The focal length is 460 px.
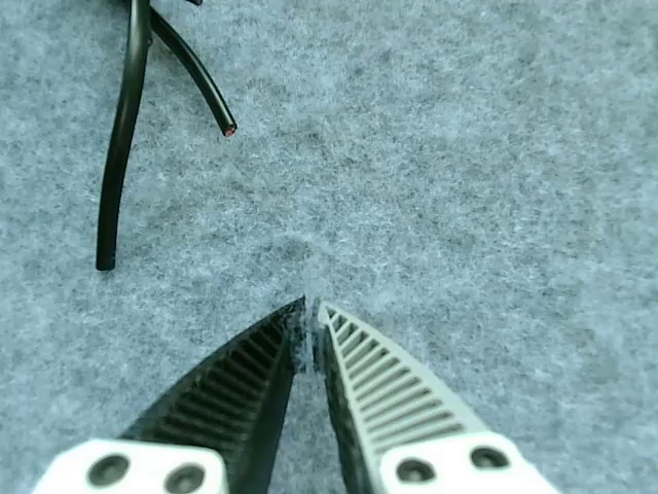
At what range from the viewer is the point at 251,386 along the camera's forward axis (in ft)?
0.316

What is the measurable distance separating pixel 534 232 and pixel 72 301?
13.7 centimetres

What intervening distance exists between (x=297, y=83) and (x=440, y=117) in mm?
44

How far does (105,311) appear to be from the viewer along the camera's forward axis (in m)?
0.138

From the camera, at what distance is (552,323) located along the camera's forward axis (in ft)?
0.435

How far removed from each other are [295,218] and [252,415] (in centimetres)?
6.4

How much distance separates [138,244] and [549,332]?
12.2cm

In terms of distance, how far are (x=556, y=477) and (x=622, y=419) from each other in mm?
24

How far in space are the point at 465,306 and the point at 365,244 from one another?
1.32 inches

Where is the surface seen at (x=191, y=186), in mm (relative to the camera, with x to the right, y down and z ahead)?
(-41, -19, 140)

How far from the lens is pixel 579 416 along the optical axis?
0.130 metres

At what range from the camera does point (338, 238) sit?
0.449ft

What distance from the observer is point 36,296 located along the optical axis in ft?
0.456

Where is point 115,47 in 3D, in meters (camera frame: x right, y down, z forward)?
(-0.066, -0.062, 0.144)

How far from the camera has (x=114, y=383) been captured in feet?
0.446

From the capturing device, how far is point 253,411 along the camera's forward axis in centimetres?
9.0

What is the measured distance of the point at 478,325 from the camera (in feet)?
0.437

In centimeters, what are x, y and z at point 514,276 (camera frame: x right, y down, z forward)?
(5.3, 0.8, 13.4)
